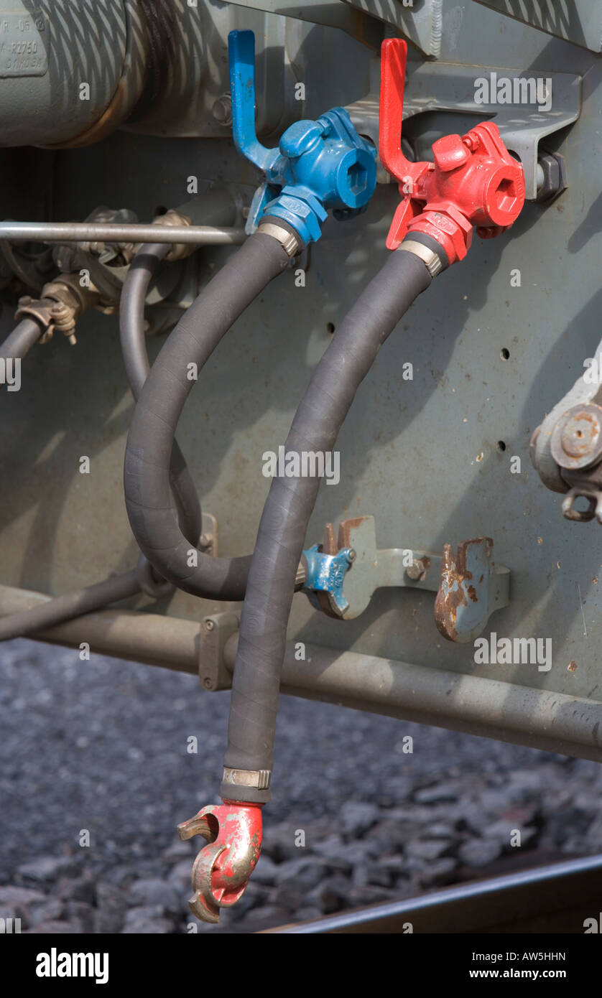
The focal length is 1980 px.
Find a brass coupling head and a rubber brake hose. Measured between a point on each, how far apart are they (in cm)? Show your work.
Brass coupling head: at (223, 854), depth ≈ 169.8 cm
Rubber brake hose: at (297, 517), depth ≈ 177.1 cm
Difference across the image ≈ 29.6 cm
Depth difference = 177.1 - 169.8 = 7.3 cm
Distance = sqrt(difference across the image^2 + depth difference^2) = sqrt(29.6^2 + 7.3^2) = 30.5 cm
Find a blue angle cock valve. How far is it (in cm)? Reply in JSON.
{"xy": [299, 156], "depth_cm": 188.5}
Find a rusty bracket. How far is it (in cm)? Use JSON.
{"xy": [425, 572], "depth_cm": 203.3}
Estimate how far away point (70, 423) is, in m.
2.336
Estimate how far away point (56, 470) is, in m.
2.367
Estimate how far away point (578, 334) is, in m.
1.899
